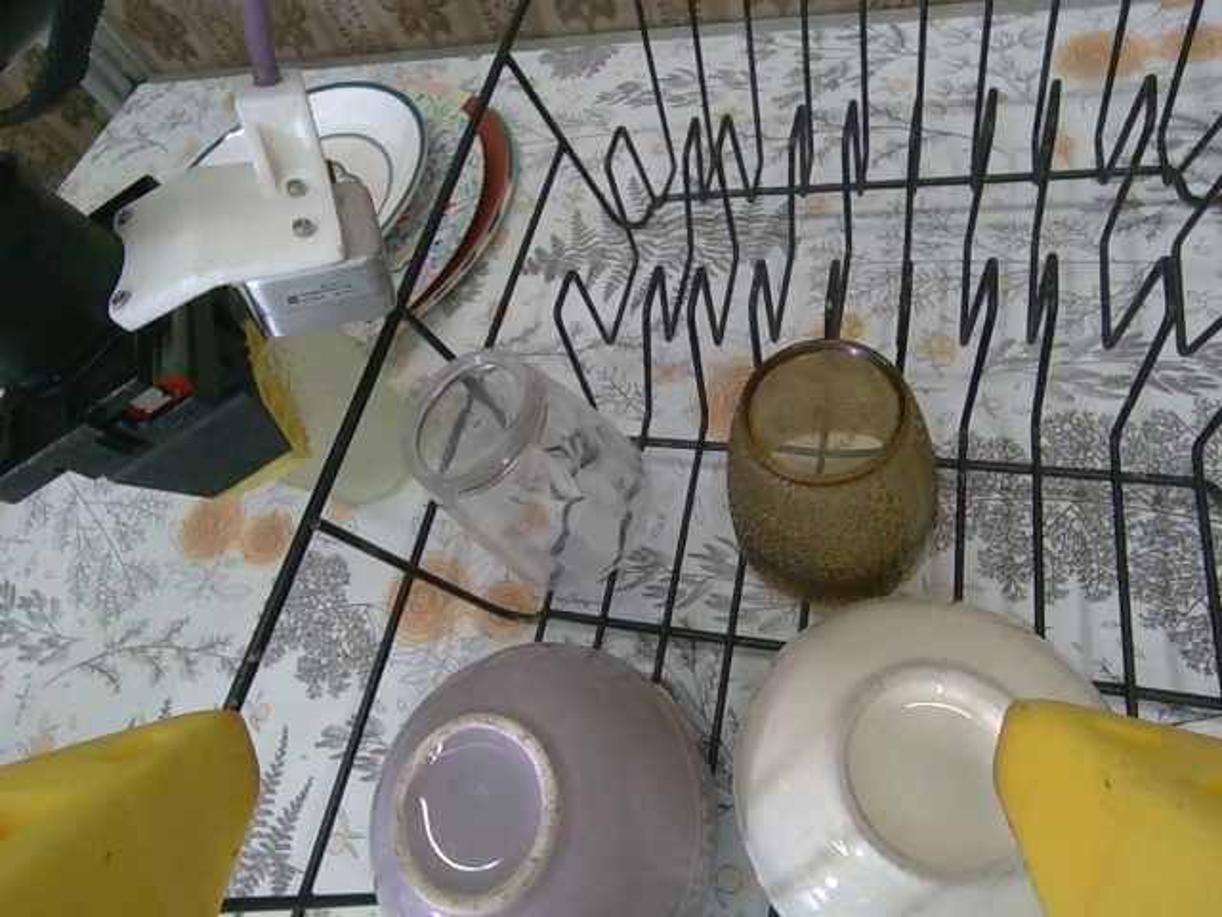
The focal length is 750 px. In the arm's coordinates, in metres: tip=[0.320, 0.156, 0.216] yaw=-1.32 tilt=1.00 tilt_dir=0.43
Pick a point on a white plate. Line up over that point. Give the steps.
White plate: pixel (871, 816)
Where the gripper would land: (758, 828)
Offset right in the picture ~ 0.030 m
Offset up in the picture ~ 0.000 m
Picture right, in the arm's axes = (cos(yaw), sin(yaw)) = (cos(-1.32), sin(-1.32)) = (0.248, -0.969)
Picture up, in the arm's axes = (-sin(yaw), cos(yaw)) = (0.969, 0.248)
Move = offset right * picture right + offset up * picture up = 0.030 * (0.248, -0.969) + 0.000 * (0.969, 0.248) = (0.007, -0.029) m
Target = tip + move = (0.320, 0.156) + (0.007, -0.029) = (0.327, 0.127) m
Length of the move = sqrt(0.007**2 + (-0.029)**2) = 0.030 m
Already lined up (within 0.02 m)? 0.030 >= 0.02, so no
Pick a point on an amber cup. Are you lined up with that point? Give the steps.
Amber cup: pixel (829, 467)
Where the gripper would land: (758, 828)
Offset right in the picture ~ 0.034 m
Offset up in the picture ~ 0.088 m
Picture right, in the arm's axes = (cos(yaw), sin(yaw)) = (cos(-1.32), sin(-1.32)) = (0.248, -0.969)
Picture up, in the arm's axes = (-sin(yaw), cos(yaw)) = (0.969, 0.248)
Move = offset right * picture right + offset up * picture up = 0.034 * (0.248, -0.969) + 0.088 * (0.969, 0.248) = (0.094, -0.011) m
Target = tip + move = (0.320, 0.156) + (0.094, -0.011) = (0.414, 0.145) m
Length of the move = sqrt(0.094**2 + (-0.011)**2) = 0.095 m
Lined up (within 0.02 m)? 0.095 >= 0.02, so no
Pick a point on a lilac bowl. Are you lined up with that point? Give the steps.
Lilac bowl: pixel (545, 784)
Where the gripper would land: (758, 828)
Offset right in the picture ~ -0.054 m
Offset up in the picture ~ 0.012 m
Picture right, in the arm's axes = (cos(yaw), sin(yaw)) = (cos(-1.32), sin(-1.32)) = (0.248, -0.969)
Picture up, in the arm's axes = (-sin(yaw), cos(yaw)) = (0.969, 0.248)
Move = offset right * picture right + offset up * picture up = -0.054 * (0.248, -0.969) + 0.012 * (0.969, 0.248) = (-0.002, 0.055) m
Target = tip + move = (0.320, 0.156) + (-0.002, 0.055) = (0.318, 0.211) m
Length of the move = sqrt((-0.002)**2 + 0.055**2) = 0.055 m
Lined up (within 0.02 m)? 0.055 >= 0.02, so no
